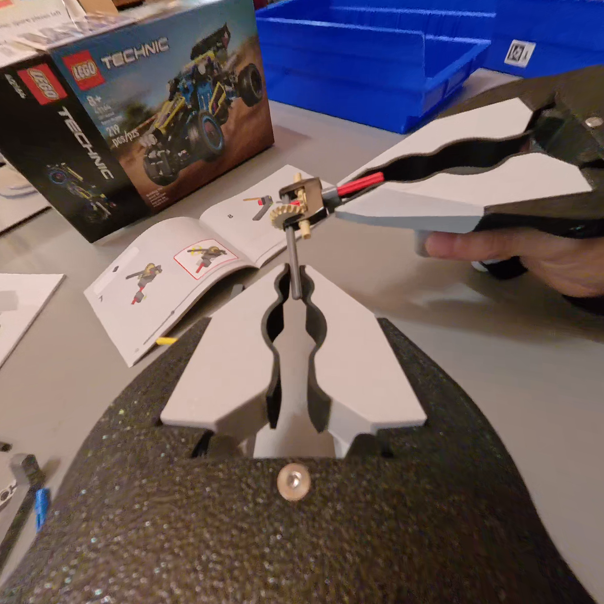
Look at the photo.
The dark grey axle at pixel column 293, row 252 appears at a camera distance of 0.136 m.
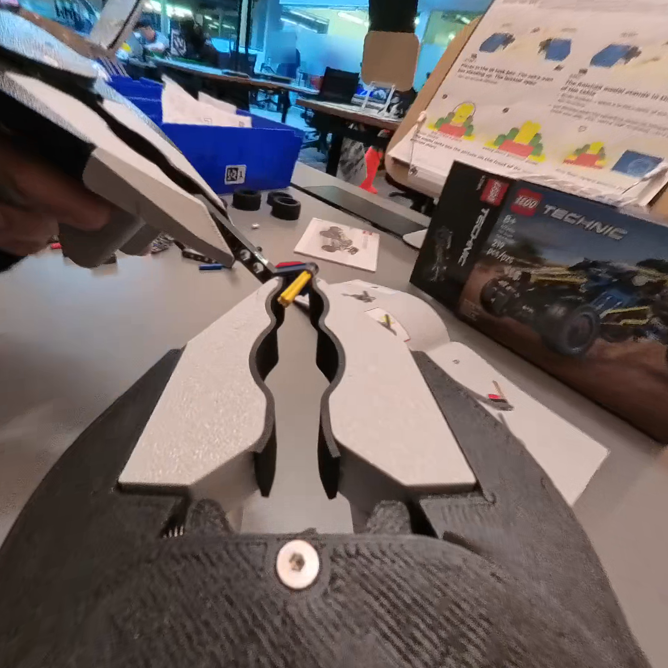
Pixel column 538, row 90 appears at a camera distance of 0.425 m.
